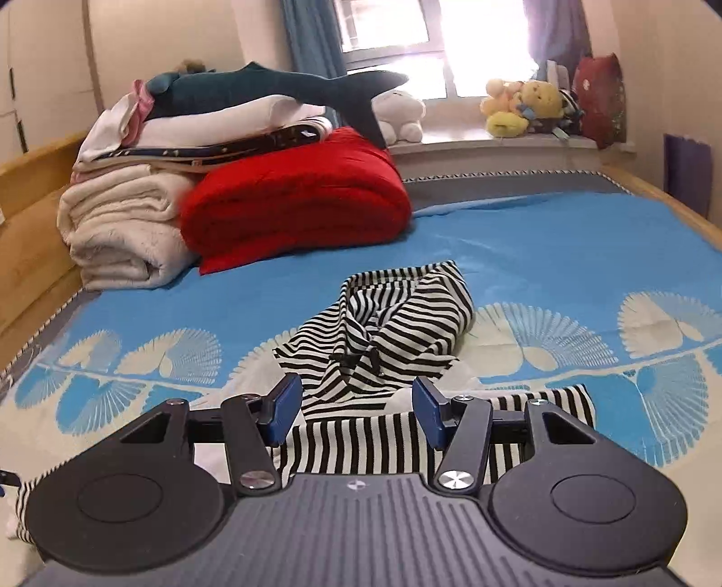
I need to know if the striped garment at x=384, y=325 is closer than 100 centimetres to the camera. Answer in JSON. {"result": true}
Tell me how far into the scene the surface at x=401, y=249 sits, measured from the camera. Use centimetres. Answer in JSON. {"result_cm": 75.6}
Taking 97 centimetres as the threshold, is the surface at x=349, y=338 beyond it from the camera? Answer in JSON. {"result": false}
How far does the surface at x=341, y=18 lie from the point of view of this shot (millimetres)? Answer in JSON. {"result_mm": 1532}
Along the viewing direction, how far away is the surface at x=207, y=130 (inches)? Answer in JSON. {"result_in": 29.5}
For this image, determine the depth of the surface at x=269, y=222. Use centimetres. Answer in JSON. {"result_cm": 77.1}
